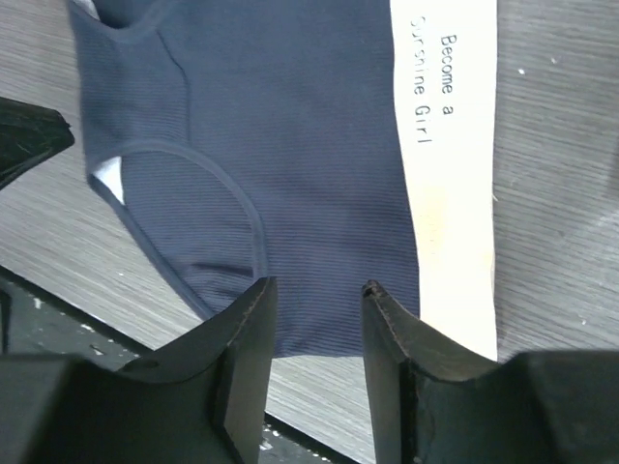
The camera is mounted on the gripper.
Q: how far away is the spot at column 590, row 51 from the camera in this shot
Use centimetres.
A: 15.5
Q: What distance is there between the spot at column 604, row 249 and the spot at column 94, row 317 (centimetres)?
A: 33.2
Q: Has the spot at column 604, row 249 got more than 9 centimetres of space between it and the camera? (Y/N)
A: Y.
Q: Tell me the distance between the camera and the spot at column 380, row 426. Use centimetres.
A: 11.6
